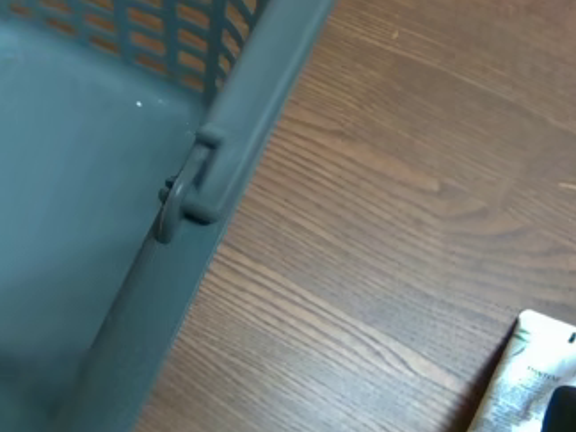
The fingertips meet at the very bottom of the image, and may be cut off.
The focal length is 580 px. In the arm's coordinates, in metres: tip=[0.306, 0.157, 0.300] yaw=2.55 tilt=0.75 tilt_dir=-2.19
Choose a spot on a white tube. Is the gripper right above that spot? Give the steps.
White tube: at (557, 356)
Spot straight below the gripper: (215, 396)
Error right in the picture ≈ 0.217 m
Error up in the picture ≈ 0.024 m
Picture right, in the arm's axes = (cos(yaw), sin(yaw)) = (cos(2.55), sin(2.55)) = (-0.830, 0.558)
Picture up, in the arm's axes = (-sin(yaw), cos(yaw)) = (-0.558, -0.830)
Move = error right * picture right + error up * picture up = 0.217 * (-0.830, 0.558) + 0.024 * (-0.558, -0.830) = (-0.194, 0.101) m
Goal = tip + move = (0.306, 0.157) + (-0.194, 0.101) = (0.112, 0.258) m
Distance to move = sqrt((-0.194)^2 + 0.101^2) = 0.219 m
Lined up (within 0.02 m)? 0.219 >= 0.02, so no
